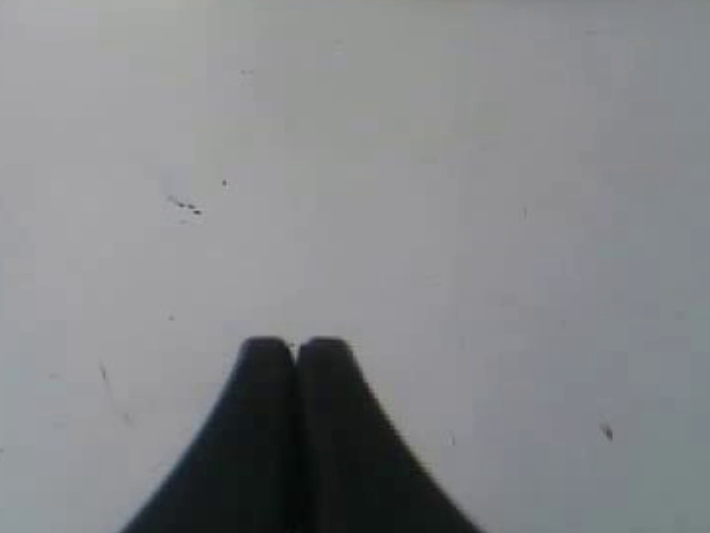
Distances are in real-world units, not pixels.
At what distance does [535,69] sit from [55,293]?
20.2 cm

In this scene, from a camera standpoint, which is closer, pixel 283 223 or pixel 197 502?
pixel 197 502

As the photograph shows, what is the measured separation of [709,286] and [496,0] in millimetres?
162

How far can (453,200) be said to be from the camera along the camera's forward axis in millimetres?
331

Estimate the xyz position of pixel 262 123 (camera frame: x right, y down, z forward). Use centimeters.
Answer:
(-3.5, -5.3, 35.6)

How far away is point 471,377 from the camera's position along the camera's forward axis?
28.3cm

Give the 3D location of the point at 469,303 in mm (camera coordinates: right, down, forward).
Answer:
(35, 11, 301)

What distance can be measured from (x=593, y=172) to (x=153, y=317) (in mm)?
159

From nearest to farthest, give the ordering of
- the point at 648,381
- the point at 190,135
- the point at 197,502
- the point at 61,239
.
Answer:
the point at 197,502 < the point at 648,381 < the point at 61,239 < the point at 190,135

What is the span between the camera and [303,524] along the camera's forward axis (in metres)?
0.098

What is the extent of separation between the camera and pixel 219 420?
0.318 ft

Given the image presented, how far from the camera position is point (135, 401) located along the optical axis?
0.276m

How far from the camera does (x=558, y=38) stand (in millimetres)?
391

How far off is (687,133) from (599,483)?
148 mm

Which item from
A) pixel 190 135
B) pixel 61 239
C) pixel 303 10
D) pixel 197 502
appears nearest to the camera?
pixel 197 502

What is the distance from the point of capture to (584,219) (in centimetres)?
32.5

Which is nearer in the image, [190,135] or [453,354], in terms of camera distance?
[453,354]

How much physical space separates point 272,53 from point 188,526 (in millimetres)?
325

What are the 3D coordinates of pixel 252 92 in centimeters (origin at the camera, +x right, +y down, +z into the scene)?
(-4.0, -6.8, 36.8)

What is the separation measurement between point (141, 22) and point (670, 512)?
0.904 ft

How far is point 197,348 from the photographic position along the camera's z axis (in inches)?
11.37

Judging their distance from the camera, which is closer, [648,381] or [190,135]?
[648,381]

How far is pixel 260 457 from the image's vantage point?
0.294 feet
